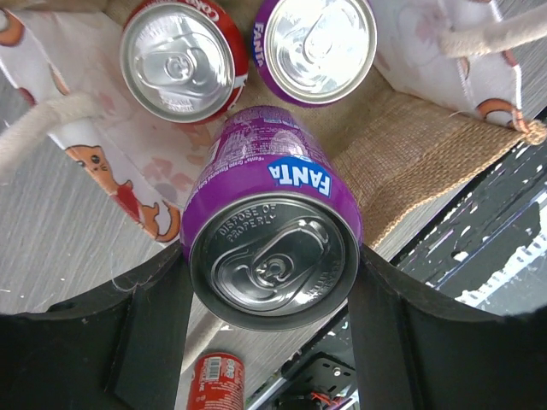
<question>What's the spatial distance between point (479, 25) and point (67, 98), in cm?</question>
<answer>18 centimetres</answer>
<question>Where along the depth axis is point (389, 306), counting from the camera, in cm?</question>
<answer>9 centimetres</answer>
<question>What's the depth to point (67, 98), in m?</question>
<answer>0.15 metres</answer>
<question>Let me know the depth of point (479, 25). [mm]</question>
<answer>129 millimetres</answer>
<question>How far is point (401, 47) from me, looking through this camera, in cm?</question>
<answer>19 centimetres</answer>
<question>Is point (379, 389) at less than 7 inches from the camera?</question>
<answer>Yep</answer>
